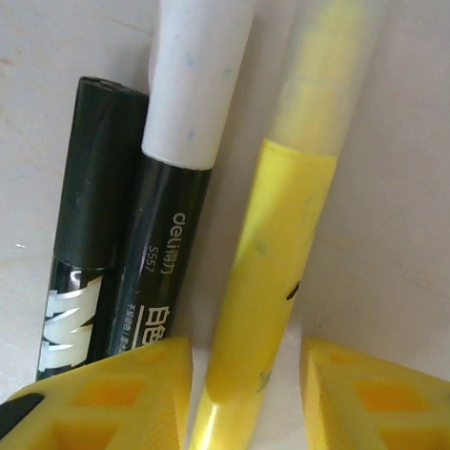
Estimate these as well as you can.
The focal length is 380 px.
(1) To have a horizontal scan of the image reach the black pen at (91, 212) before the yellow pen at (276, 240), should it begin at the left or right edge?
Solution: left
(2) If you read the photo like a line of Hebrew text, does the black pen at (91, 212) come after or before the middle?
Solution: after
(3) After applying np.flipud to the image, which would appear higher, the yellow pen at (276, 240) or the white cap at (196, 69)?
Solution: the yellow pen
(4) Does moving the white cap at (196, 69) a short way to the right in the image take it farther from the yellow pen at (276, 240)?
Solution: no
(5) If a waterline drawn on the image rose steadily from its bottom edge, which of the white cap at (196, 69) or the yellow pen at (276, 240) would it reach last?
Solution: the white cap
